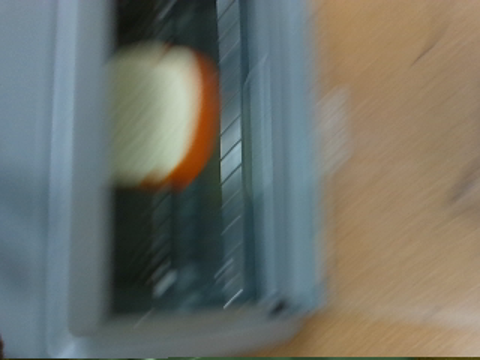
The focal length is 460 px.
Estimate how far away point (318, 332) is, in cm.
40.0
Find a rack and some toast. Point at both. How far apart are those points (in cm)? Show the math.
Rack: pixel (225, 165), depth ~ 32.3 cm
Toast: pixel (158, 113), depth ~ 31.8 cm
Offset in the image plane ~ 5.9 cm
Depth offset = 32.3 - 31.8 = 0.5 cm
Total distance = sqrt(offset in the image plane**2 + depth offset**2) = sqrt(5.9**2 + 0.5**2) = 5.9 cm
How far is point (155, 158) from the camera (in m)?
0.315
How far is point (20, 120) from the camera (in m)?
0.243
